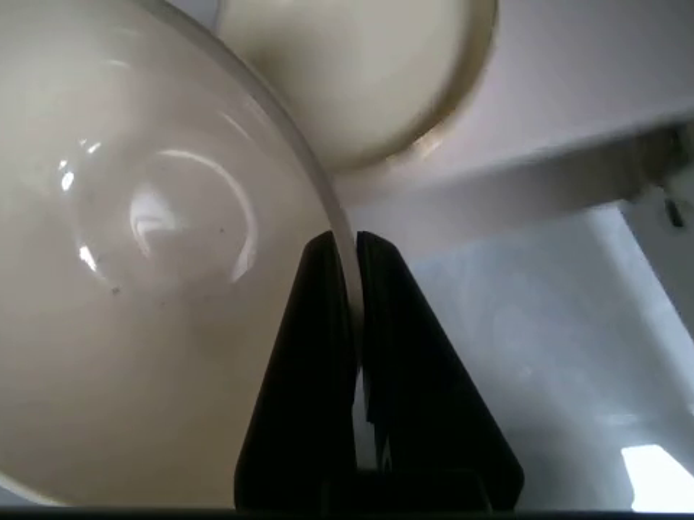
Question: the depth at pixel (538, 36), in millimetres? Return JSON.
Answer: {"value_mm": 236}

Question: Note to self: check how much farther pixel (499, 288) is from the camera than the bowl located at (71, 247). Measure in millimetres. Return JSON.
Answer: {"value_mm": 459}

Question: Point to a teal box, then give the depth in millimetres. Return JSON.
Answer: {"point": null, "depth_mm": null}

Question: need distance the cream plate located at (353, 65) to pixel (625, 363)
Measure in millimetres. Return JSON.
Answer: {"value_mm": 526}

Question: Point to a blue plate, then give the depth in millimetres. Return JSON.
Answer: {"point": null, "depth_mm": null}

